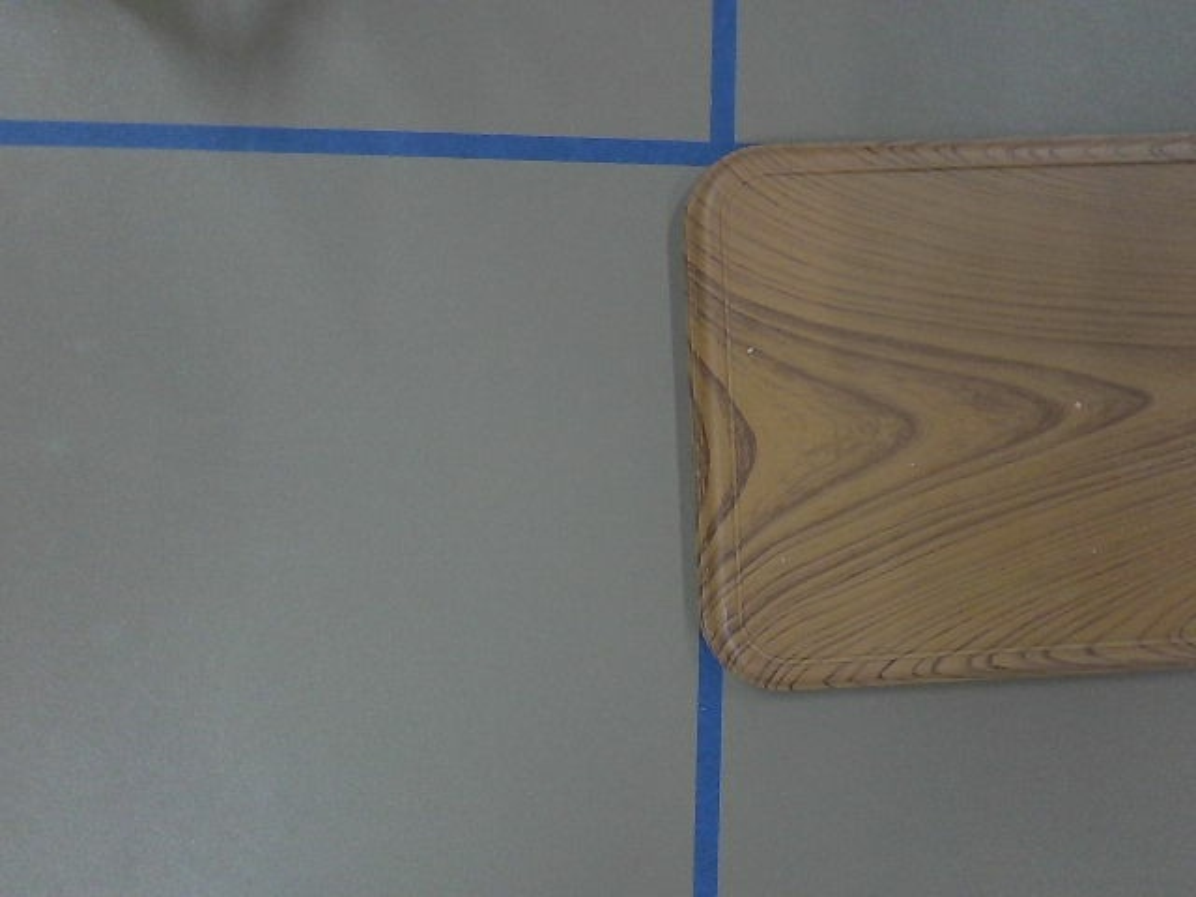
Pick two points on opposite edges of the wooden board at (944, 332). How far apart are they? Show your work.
True size ≈ 21.3 cm
Edge pixels: (940, 144), (954, 680)
Size in the image = √((954 − 940)² + (680 − 144)²) = 536 px
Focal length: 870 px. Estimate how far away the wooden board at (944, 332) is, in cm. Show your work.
Depth = focal length × true size / size in the image = 870 × 21.3 / 536 = 34.6 cm
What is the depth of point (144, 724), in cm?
34.7
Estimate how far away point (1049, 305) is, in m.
0.346
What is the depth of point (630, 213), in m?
0.352
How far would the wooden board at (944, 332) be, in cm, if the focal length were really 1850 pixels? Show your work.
Depth = focal length × true size / size in the image = 1850 × 21.3 / 536 = 73.5 cm
